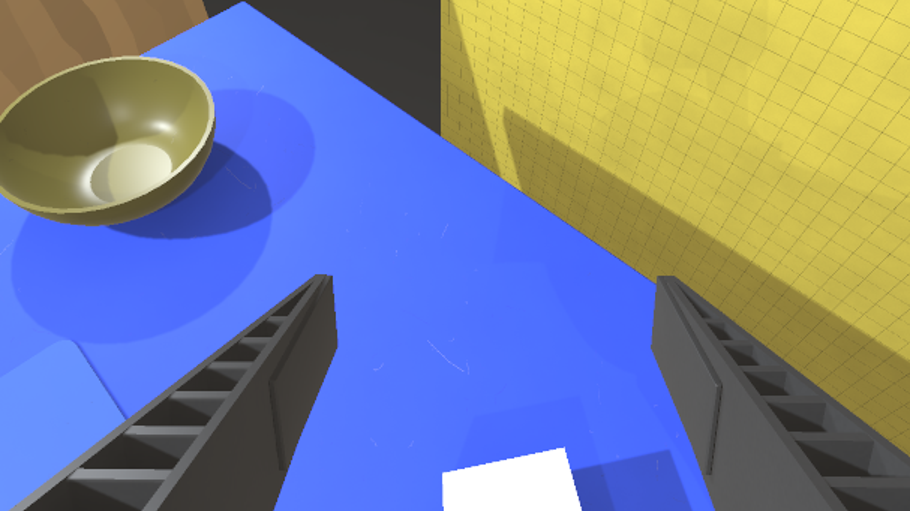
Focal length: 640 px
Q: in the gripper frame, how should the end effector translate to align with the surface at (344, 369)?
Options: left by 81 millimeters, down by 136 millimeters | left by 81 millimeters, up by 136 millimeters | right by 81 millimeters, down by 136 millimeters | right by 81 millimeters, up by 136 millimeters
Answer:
left by 81 millimeters, down by 136 millimeters
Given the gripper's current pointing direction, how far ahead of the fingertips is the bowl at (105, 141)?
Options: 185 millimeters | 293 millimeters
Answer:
293 millimeters
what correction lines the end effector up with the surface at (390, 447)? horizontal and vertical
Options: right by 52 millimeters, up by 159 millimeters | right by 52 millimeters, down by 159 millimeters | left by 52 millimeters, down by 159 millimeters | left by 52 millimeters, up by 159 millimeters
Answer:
left by 52 millimeters, down by 159 millimeters
